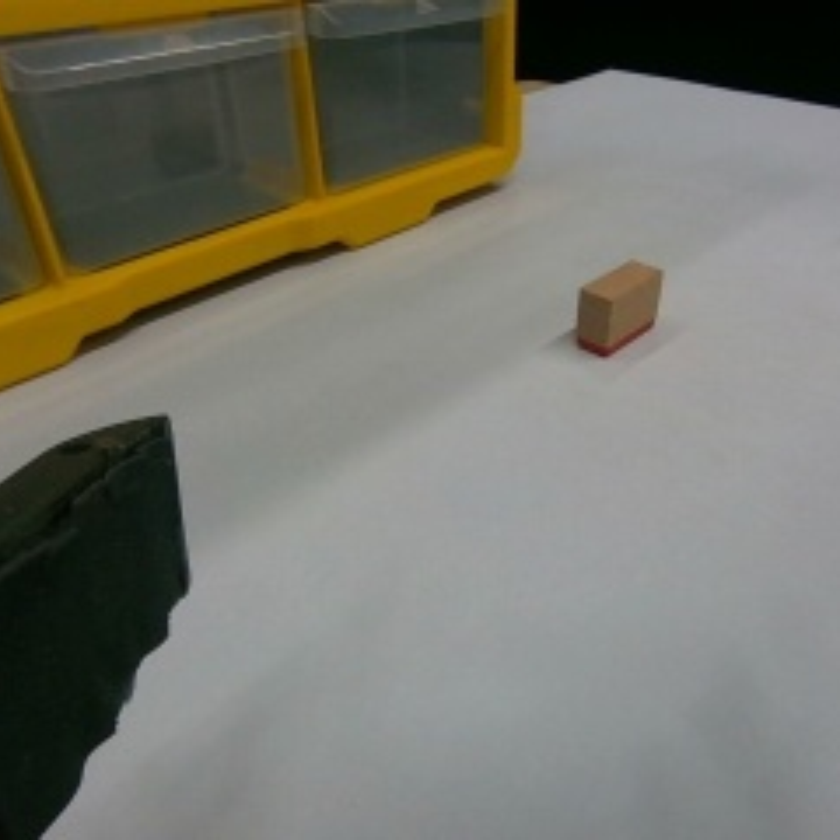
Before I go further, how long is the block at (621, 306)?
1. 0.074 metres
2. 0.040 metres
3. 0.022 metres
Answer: 2. 0.040 metres
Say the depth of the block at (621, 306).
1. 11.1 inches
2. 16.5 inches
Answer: 1. 11.1 inches
